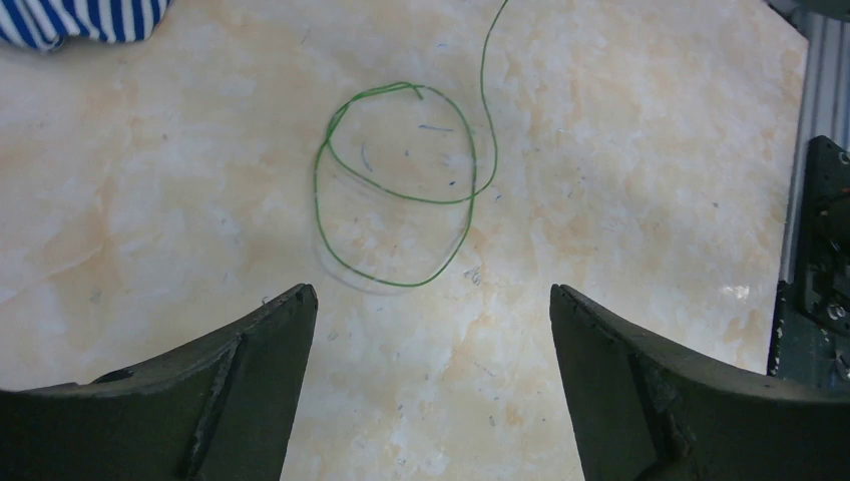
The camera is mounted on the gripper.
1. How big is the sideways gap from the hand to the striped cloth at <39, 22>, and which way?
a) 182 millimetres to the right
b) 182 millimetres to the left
b) 182 millimetres to the left
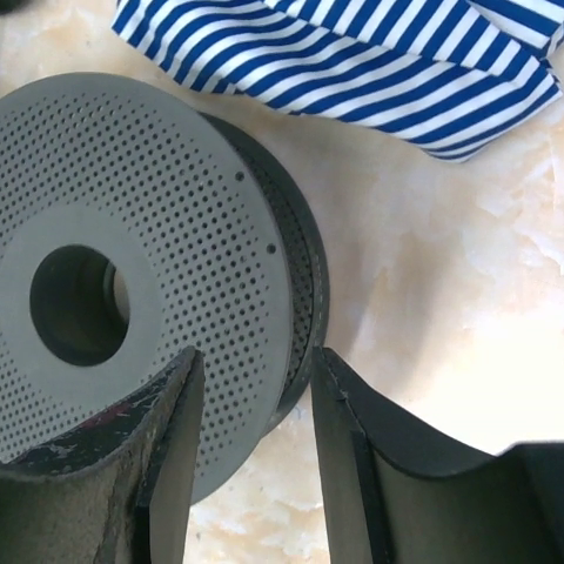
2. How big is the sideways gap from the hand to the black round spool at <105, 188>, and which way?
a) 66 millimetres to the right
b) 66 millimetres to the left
b) 66 millimetres to the left
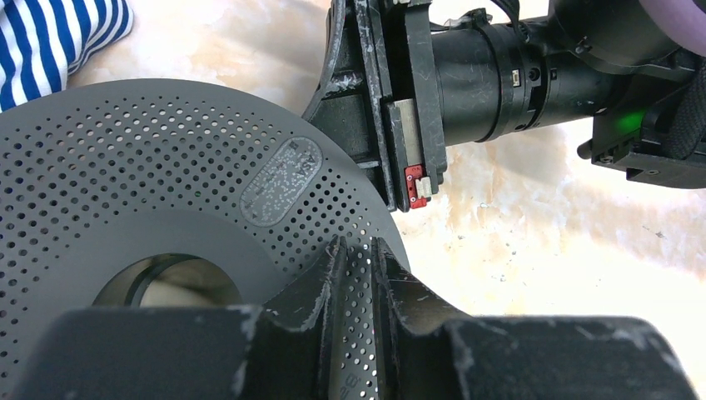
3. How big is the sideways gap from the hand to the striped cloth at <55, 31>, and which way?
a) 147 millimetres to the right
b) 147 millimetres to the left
b) 147 millimetres to the left
